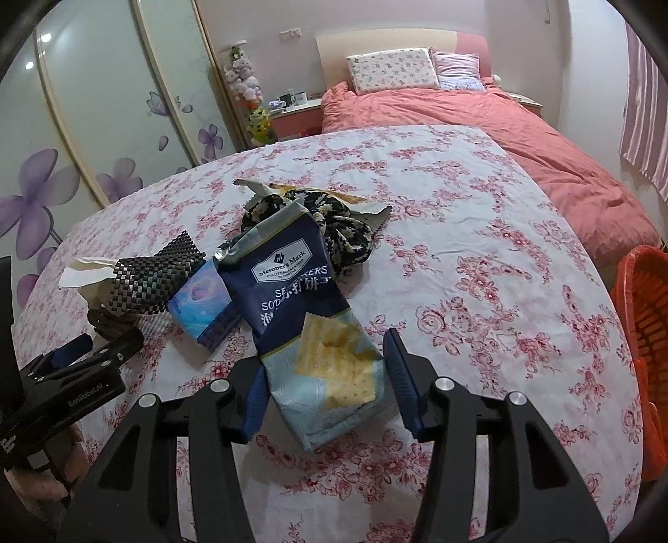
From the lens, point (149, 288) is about fifteen centimetres away.
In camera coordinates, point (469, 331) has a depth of thirteen centimetres.
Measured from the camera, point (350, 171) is twenty-seven centimetres away.
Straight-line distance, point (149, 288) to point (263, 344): twelve centimetres.
